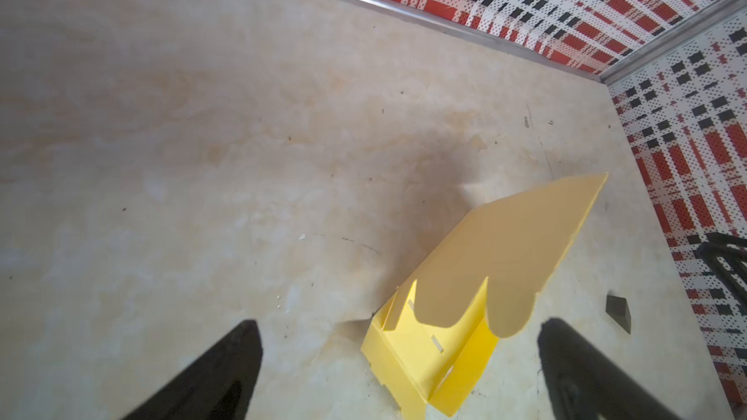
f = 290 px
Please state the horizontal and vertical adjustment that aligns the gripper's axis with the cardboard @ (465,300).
Go 5.0 cm right and 9.2 cm down.
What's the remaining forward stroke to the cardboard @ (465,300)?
About 9.3 cm, forward only.
